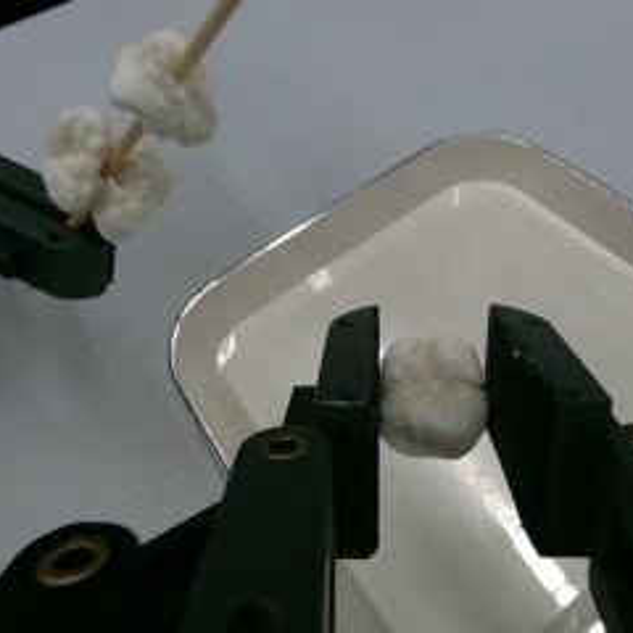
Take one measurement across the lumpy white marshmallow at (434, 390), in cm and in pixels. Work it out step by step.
Physical size ≈ 1.9 cm
Edge pixels: (432, 454), (436, 335)
Size in the image = √((436 - 432)² + (454 - 335)²) = 119 px
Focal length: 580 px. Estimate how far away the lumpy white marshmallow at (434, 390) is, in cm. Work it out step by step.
Depth = focal length × physical size / size in the image = 580 × 1.9 / 119 = 9.3 cm
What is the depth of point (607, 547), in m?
0.068
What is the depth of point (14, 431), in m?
0.196
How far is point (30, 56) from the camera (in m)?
0.365
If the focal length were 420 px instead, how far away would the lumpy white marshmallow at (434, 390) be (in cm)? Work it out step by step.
Depth = focal length × physical size / size in the image = 420 × 1.9 / 119 = 6.7 cm
